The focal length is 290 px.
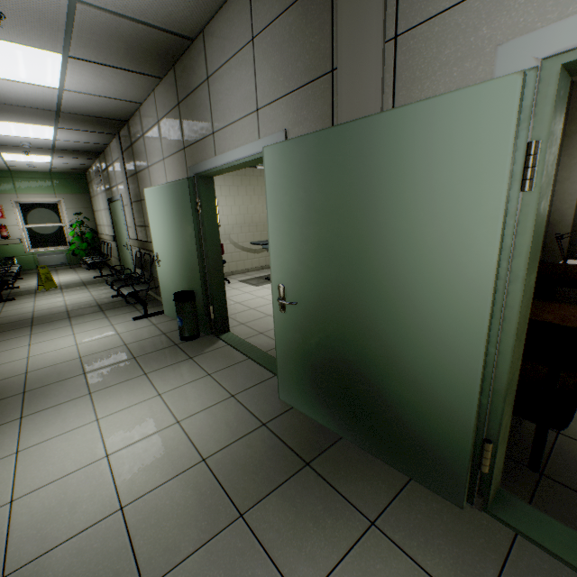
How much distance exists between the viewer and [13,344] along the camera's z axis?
4.02 metres

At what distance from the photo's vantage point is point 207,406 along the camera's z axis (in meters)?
2.52

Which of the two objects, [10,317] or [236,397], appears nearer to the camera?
[236,397]

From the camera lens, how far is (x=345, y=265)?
68.2 inches

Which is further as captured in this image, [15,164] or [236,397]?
[15,164]

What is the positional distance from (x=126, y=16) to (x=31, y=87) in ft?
7.34

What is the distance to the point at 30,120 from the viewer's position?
4.82 m

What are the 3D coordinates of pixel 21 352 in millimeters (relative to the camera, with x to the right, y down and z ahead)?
(-3502, 833, 3779)

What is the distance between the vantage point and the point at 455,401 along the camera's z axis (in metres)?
1.44

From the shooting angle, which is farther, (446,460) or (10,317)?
(10,317)

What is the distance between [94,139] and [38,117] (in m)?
1.44

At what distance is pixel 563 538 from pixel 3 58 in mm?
5824

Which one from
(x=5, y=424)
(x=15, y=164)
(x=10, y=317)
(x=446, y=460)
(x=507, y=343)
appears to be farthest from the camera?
(x=15, y=164)

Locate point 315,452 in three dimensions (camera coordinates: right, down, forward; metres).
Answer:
(0.18, 1.13, 1.99)

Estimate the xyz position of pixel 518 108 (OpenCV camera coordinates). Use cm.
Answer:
(85, -66, 106)

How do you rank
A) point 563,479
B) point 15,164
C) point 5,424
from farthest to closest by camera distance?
point 15,164 > point 5,424 > point 563,479

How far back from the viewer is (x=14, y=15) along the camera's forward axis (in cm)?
240

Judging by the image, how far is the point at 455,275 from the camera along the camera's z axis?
132cm

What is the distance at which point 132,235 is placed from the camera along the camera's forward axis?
6.64 m

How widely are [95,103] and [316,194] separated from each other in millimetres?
4467

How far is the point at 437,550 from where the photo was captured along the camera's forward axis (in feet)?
4.55

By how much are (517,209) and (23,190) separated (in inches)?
511

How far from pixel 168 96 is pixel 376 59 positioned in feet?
10.4
